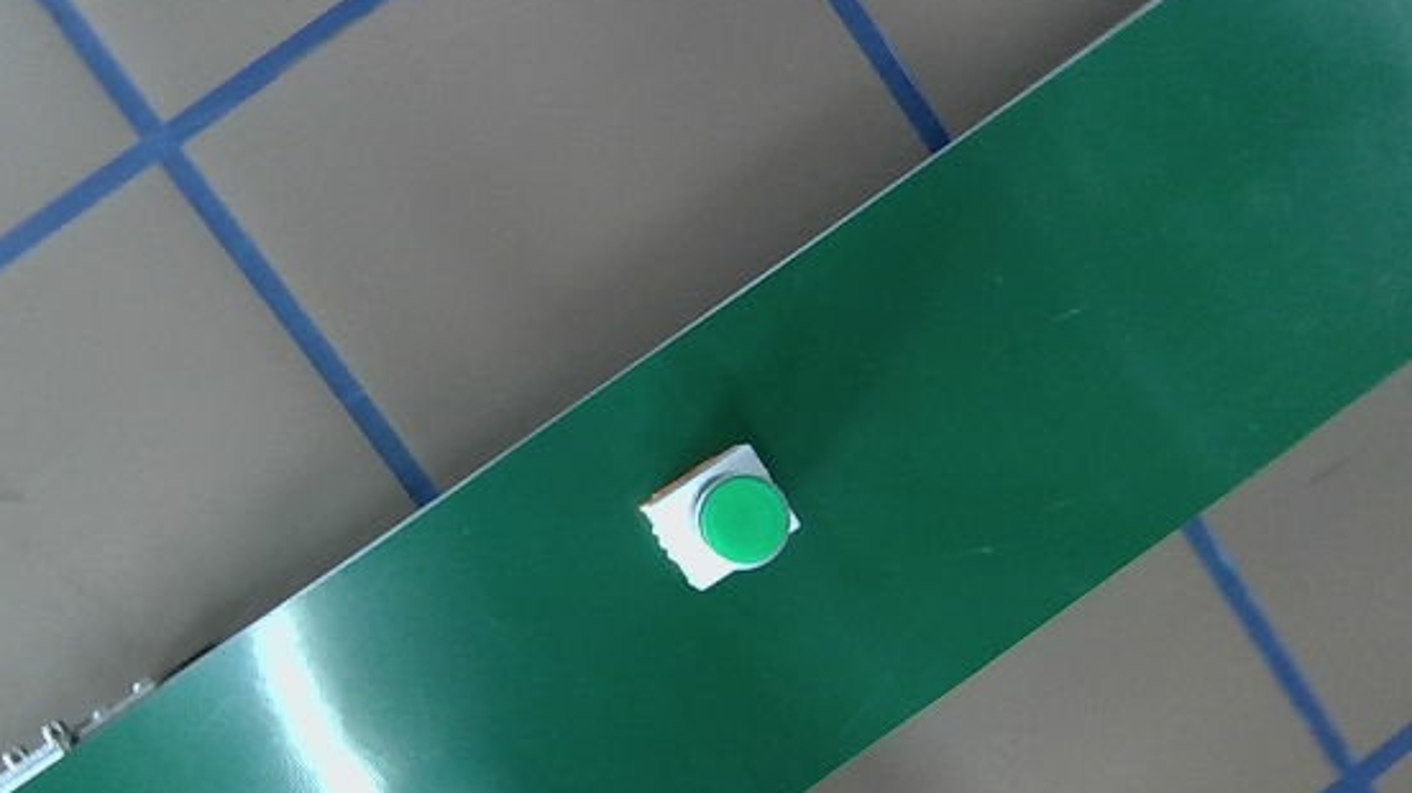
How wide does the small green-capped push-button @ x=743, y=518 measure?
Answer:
2.7 cm
